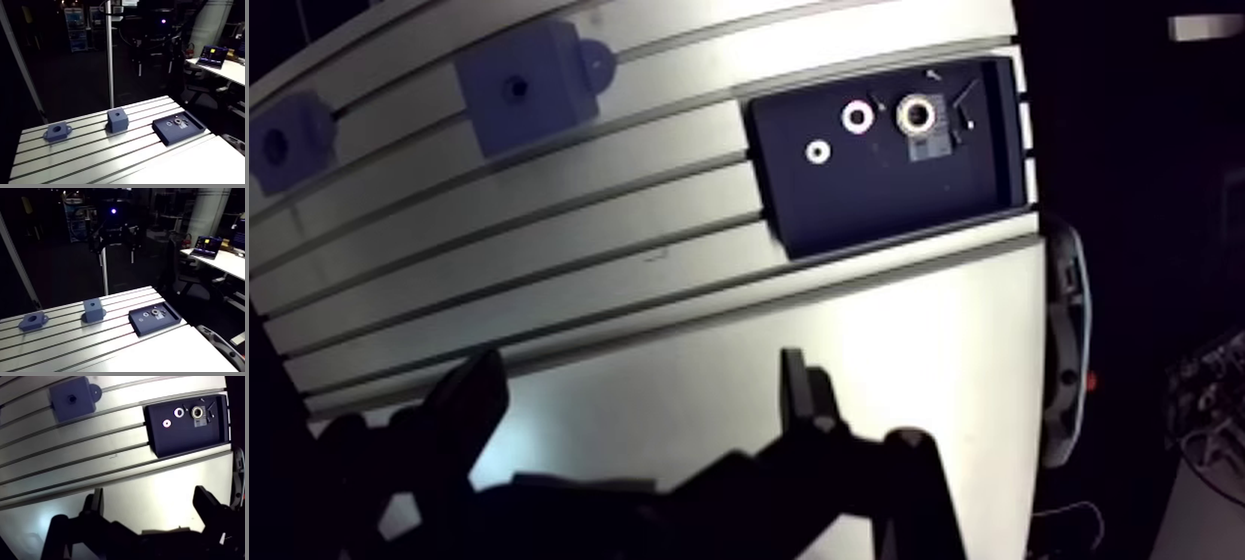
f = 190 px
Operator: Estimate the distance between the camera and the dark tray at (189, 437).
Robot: 45.2 centimeters
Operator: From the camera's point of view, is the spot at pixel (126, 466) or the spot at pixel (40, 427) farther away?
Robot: The spot at pixel (126, 466)
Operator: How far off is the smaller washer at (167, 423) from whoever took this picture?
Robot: 43.3 centimeters
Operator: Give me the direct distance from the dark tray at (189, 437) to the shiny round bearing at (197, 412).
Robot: 7.0 centimeters
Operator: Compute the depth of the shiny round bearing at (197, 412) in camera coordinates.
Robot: 42.6 centimeters
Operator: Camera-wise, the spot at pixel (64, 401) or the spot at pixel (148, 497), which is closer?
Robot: The spot at pixel (64, 401)
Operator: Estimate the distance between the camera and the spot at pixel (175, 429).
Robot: 44.2 centimeters
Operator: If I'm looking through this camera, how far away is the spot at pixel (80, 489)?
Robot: 48.7 centimeters
